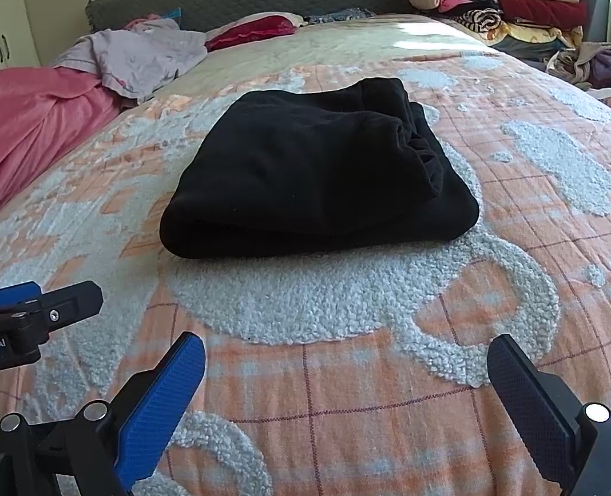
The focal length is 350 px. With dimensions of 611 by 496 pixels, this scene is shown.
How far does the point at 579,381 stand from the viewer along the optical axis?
127 millimetres

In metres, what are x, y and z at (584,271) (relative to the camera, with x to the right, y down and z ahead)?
(0.170, 0.016, 0.165)

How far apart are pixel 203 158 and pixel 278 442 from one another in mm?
194

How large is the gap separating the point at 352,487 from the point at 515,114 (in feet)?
1.39

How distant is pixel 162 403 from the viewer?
84mm

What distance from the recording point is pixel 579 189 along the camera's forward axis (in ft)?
0.72

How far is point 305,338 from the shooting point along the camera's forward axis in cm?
18.6

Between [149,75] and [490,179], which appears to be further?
[149,75]

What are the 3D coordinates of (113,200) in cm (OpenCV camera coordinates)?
(-23.1, -5.5, 37.2)

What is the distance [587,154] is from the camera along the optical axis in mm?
258

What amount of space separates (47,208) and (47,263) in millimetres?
166

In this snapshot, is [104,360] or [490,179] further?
[490,179]

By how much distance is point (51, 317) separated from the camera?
0.13 meters

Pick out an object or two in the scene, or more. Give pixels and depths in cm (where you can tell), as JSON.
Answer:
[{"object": "pink blanket", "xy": [6, 140]}, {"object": "crumpled lilac garment", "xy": [143, 54], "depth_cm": 96.5}]

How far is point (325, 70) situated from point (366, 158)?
55.1cm

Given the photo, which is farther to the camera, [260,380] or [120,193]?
[120,193]

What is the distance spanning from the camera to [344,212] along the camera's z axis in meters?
0.20

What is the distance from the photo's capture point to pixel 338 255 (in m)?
0.22
